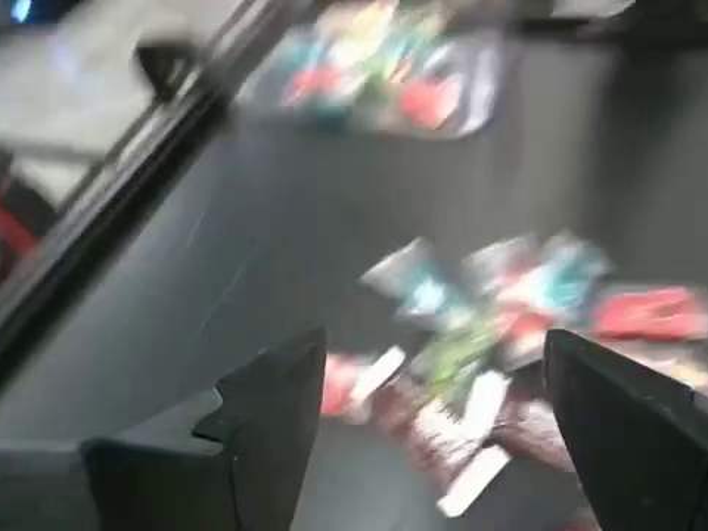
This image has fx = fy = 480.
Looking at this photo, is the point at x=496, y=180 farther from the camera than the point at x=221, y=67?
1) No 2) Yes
1

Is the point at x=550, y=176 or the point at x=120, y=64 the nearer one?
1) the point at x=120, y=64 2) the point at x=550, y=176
2

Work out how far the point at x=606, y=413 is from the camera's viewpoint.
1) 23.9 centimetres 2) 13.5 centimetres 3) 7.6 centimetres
3

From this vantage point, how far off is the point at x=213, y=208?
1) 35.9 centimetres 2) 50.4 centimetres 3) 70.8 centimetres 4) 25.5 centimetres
1

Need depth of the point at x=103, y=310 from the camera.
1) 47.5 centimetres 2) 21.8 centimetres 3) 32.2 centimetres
3

